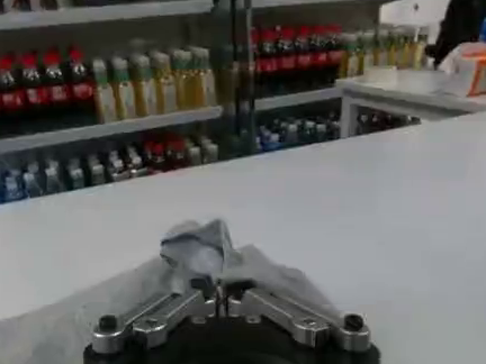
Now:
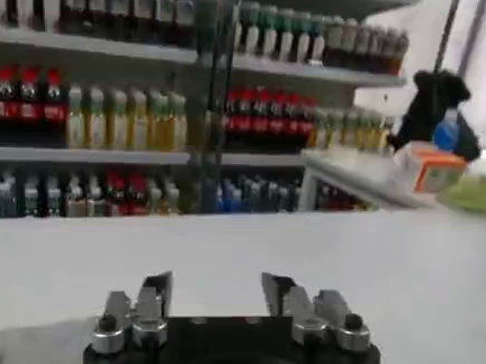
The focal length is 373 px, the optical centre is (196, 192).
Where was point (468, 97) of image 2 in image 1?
out of view
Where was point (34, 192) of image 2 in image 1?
[78, 172]
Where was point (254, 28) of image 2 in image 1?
out of view
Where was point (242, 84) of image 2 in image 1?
[262, 25]
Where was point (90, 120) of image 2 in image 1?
[119, 91]
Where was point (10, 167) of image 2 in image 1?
[50, 152]
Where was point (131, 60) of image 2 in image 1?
[143, 22]
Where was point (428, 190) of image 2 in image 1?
[484, 92]
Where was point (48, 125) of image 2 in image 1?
[79, 103]
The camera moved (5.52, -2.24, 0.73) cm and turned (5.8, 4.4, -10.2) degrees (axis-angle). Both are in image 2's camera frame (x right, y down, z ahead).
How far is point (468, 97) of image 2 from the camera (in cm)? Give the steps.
In image 1: out of view, so can't triangulate
Depth by eye ≈ 150.0 cm
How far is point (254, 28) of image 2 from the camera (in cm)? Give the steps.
In image 1: out of view, so can't triangulate
Depth by eye ≈ 136.0 cm
